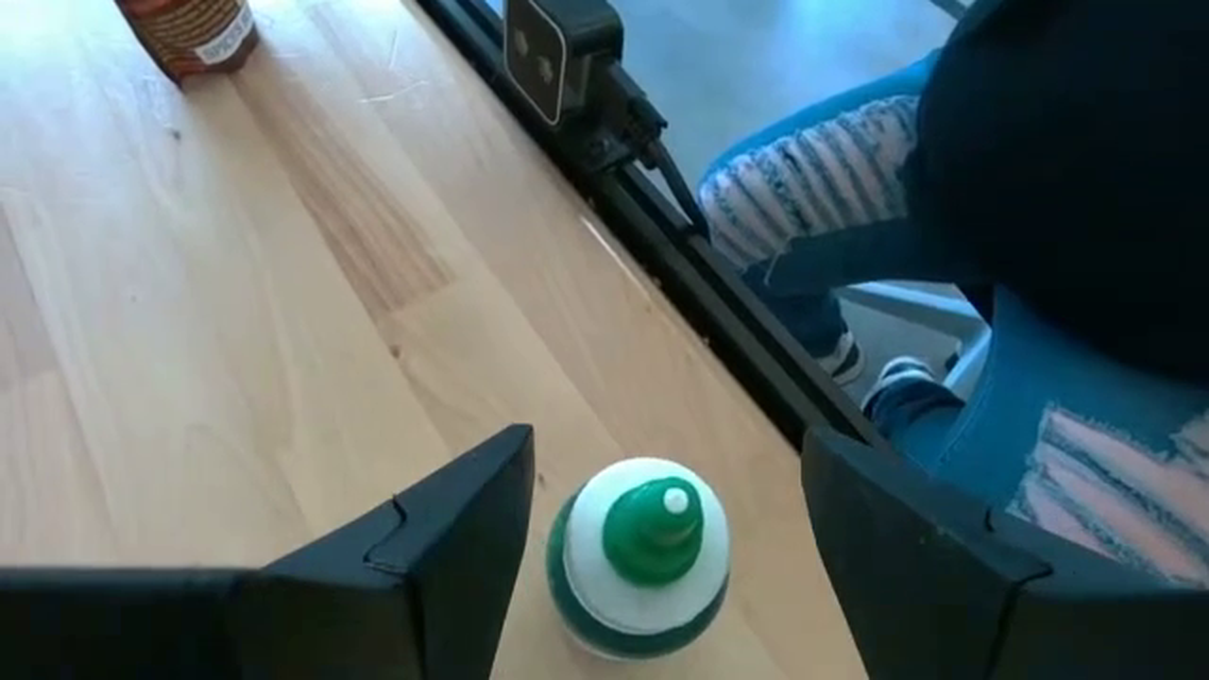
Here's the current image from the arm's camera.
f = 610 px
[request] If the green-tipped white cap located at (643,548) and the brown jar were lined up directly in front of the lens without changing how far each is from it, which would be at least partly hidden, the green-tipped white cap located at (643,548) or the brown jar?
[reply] the brown jar
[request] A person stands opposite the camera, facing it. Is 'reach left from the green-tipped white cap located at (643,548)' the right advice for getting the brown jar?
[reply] no
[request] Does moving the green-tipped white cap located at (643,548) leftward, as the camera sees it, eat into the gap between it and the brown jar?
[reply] yes
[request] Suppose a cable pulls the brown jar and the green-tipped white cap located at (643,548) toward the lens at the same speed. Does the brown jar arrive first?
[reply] no
